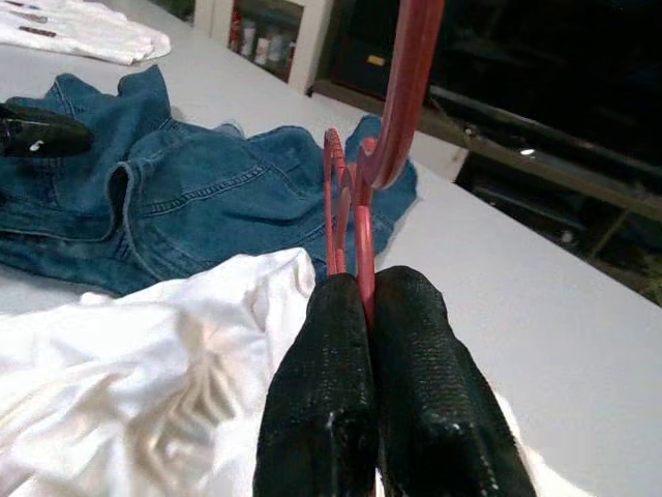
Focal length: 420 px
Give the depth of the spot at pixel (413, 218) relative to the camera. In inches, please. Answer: 19.7 in
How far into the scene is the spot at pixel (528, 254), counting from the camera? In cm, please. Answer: 51.3 cm
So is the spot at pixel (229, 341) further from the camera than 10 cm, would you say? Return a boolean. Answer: True
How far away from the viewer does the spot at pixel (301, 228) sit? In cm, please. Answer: 39.0 cm
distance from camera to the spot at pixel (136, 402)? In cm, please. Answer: 16.5 cm
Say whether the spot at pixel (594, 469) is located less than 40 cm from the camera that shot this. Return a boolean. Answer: True
